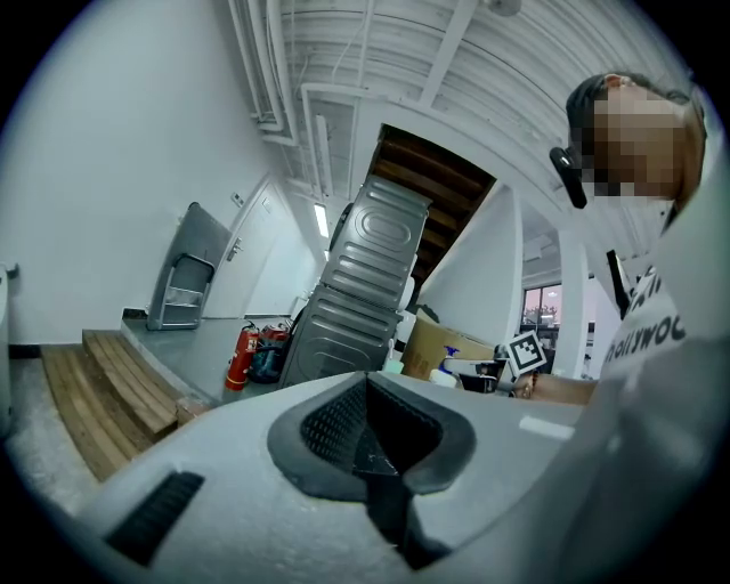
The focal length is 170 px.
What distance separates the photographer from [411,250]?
1.033 metres

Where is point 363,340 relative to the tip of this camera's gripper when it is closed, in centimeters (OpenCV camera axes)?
(-2.2, 23.4, 80.8)

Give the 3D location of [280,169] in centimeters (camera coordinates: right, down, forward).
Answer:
(-128.0, -177.6, 211.6)

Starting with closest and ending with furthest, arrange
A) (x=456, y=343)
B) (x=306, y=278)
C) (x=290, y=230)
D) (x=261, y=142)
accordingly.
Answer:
(x=456, y=343) < (x=261, y=142) < (x=290, y=230) < (x=306, y=278)

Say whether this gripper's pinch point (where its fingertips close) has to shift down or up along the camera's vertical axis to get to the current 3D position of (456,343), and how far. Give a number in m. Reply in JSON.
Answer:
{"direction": "down", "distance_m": 0.205}

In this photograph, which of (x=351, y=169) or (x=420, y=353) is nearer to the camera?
(x=420, y=353)

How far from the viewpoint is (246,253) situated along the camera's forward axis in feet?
7.300

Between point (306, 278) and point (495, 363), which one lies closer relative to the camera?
point (495, 363)

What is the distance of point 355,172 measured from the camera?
6.393ft

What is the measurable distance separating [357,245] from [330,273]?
226 mm

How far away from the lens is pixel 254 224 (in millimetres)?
2155

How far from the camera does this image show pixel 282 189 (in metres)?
2.436

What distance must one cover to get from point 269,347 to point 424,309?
142.9 cm

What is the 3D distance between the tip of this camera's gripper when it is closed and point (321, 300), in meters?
0.845

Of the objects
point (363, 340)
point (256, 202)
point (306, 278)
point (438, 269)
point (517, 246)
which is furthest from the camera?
point (306, 278)

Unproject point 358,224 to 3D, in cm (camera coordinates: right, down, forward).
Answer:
(-4.3, -38.8, 100.4)

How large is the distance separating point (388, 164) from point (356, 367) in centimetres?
194.1

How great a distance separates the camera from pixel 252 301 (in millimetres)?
2804

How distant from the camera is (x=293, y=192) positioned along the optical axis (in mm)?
2661

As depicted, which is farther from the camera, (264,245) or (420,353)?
(264,245)

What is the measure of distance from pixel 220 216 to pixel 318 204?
5.365 ft

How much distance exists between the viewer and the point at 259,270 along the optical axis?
2.719 m

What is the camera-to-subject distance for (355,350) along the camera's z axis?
90.6 cm

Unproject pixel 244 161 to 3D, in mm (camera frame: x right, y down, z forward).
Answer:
(-1373, -1440, 1447)

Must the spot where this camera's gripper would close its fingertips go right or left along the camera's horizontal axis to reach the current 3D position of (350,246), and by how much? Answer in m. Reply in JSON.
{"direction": "left", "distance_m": 0.095}

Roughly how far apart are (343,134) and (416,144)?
2.734 ft

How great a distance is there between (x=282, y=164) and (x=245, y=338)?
2519 millimetres
